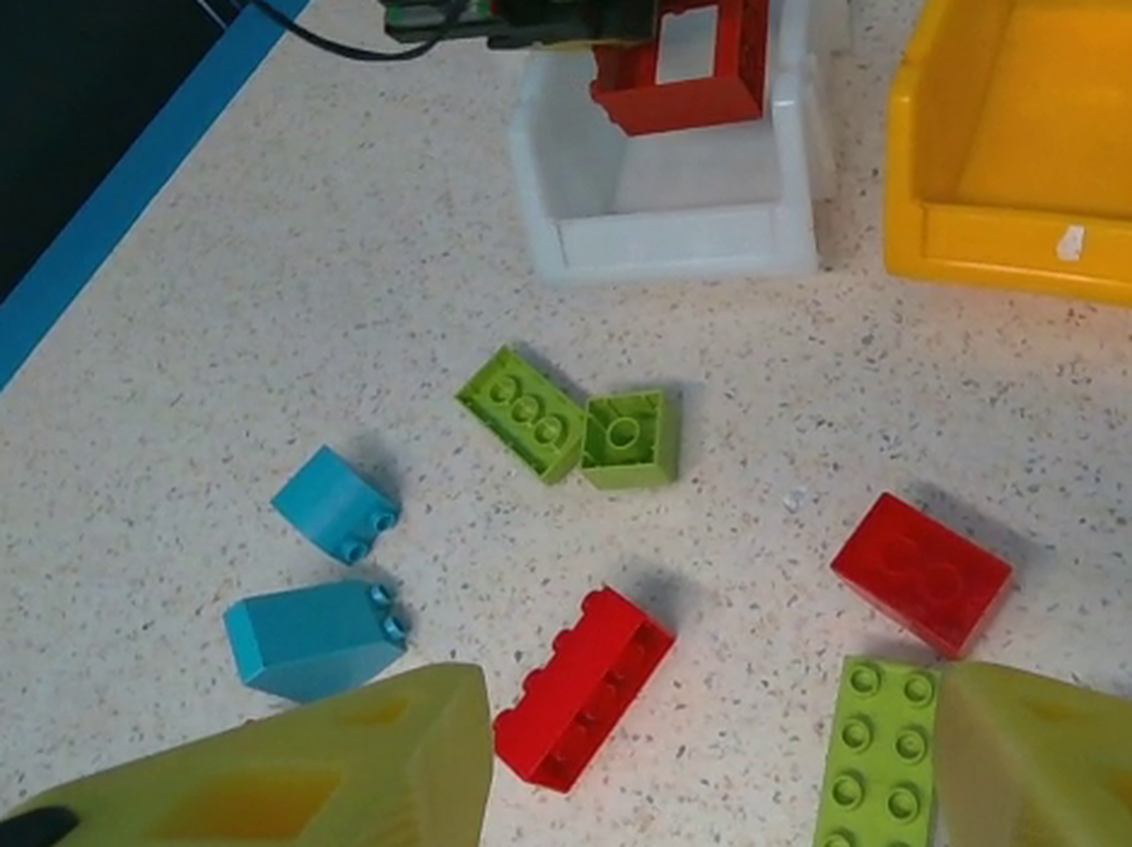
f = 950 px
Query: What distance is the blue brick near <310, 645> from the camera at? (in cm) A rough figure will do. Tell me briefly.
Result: The camera sees the blue brick near <310, 645> at a depth of 34 centimeters.
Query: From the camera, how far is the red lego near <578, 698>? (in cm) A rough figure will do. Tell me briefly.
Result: From the viewpoint of this photo, the red lego near <578, 698> is 30 centimeters away.
